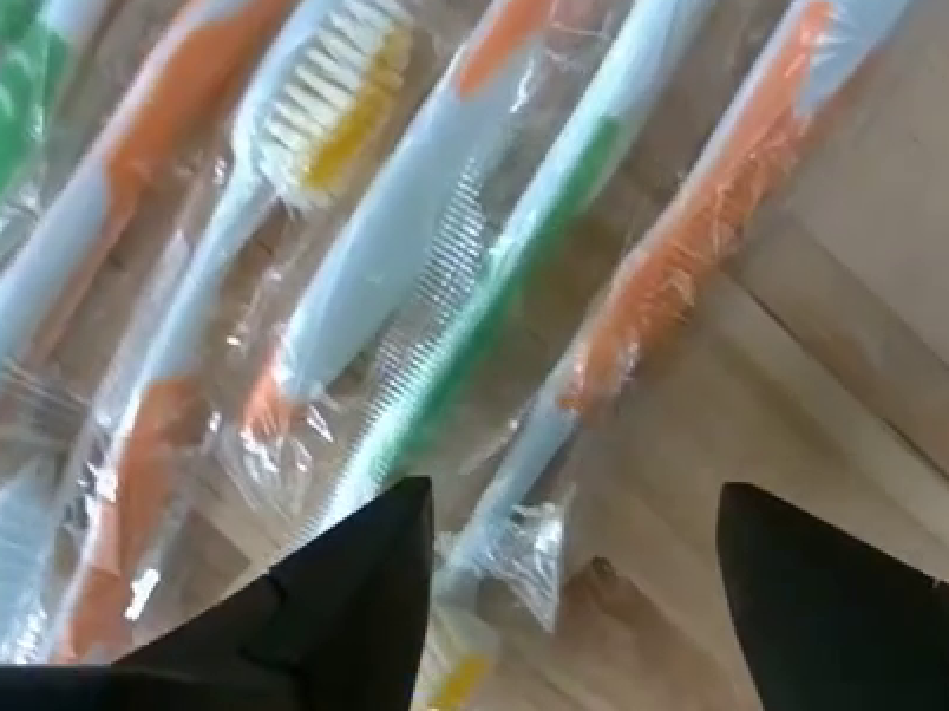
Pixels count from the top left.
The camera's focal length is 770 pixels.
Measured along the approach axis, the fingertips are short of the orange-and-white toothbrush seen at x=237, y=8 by 1.0 in.
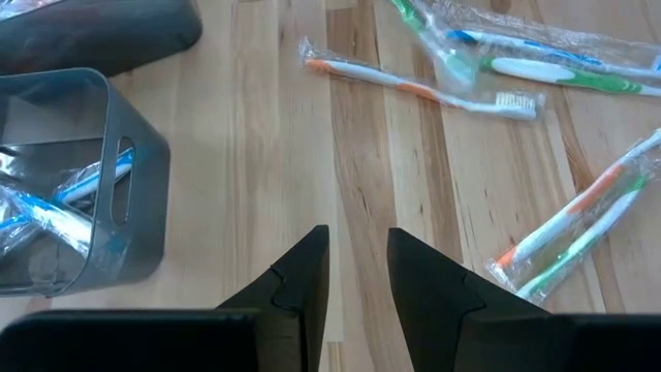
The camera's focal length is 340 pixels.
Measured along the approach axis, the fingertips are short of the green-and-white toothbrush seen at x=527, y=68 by 7.4 in.
